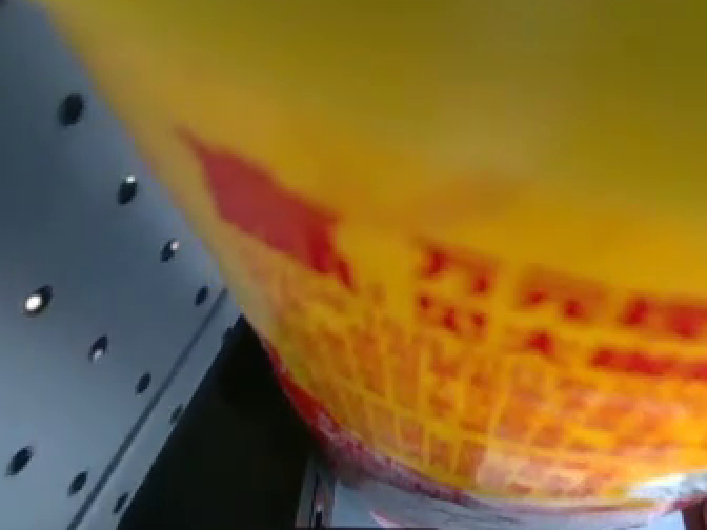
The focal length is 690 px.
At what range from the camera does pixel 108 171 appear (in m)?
0.12

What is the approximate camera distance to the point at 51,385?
136 mm

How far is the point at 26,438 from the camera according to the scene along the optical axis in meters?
0.14

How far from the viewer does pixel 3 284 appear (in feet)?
0.37

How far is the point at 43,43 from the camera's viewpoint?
10.2 centimetres

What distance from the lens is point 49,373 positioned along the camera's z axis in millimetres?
134

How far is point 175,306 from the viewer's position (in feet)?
0.54

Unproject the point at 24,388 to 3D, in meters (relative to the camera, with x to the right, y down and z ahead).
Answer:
(-0.056, 0.021, 0.129)

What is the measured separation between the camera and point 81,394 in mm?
145

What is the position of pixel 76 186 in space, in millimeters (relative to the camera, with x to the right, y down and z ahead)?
(-45, -13, 119)

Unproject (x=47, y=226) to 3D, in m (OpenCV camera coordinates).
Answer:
(-0.048, -0.006, 0.117)

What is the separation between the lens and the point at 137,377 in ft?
0.53
